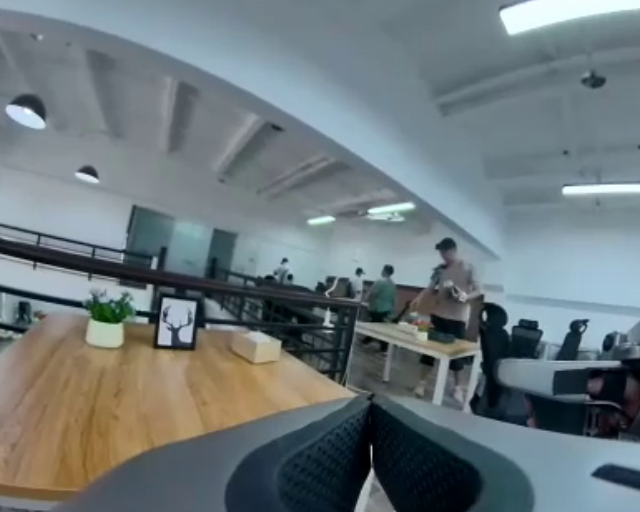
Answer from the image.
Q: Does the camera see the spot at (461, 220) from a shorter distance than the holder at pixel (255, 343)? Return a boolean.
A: False
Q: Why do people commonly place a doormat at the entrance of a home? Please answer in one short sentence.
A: A doormat allows people to wipe dirt and moisture from their shoes before entering.
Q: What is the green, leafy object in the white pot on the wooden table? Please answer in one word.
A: Plant
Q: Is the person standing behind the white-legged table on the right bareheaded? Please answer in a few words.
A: No, a dark cap is worn.
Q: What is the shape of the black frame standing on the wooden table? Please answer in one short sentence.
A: The frame is rectangular.
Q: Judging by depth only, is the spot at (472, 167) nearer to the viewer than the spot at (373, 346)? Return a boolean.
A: True
